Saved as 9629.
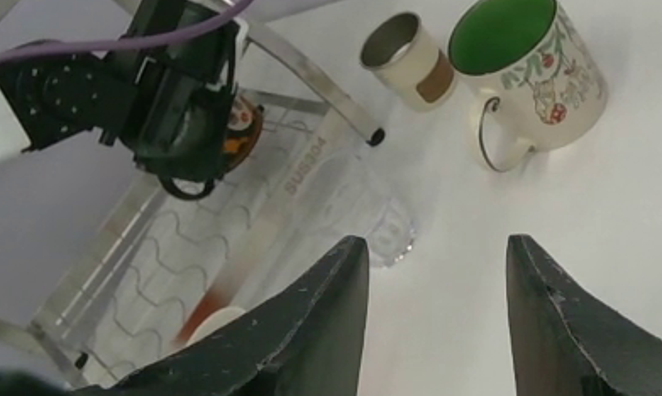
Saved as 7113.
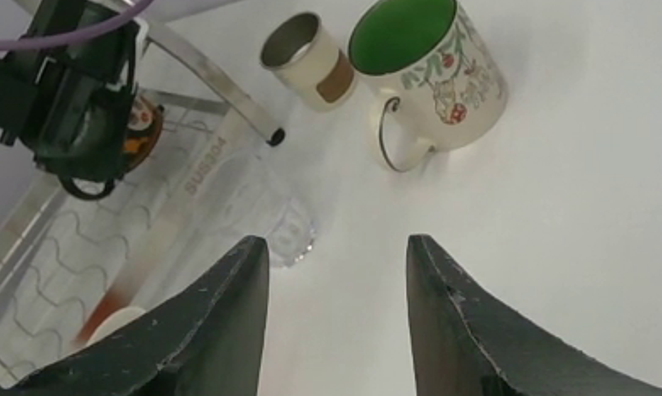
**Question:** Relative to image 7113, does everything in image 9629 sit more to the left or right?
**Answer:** Right

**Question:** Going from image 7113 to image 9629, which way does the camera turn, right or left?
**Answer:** Left

